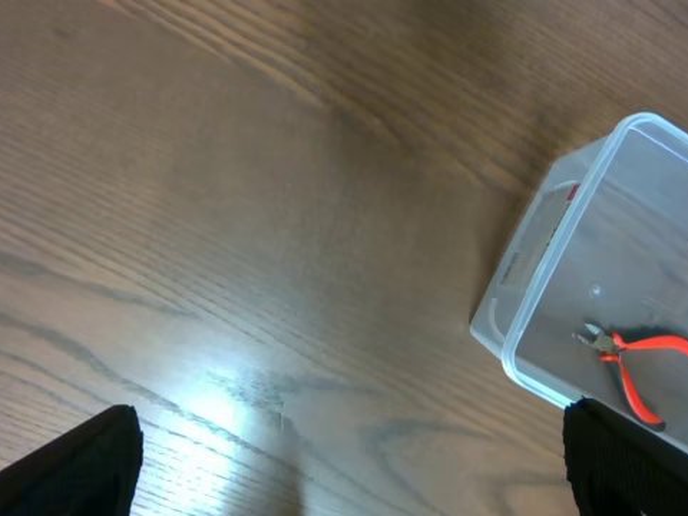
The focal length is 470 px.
### How far do the fingertips need to slide left or right to match up with the container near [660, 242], in m? Digits only. Count right as positive.
0.246

### How far do the fingertips need to slide left or right to match up with the pliers, in m? Digits only. Use signs: + is right.
0.197

### The pliers — how far ahead of the fingertips along the approach axis, in m? Digits only.
0.245

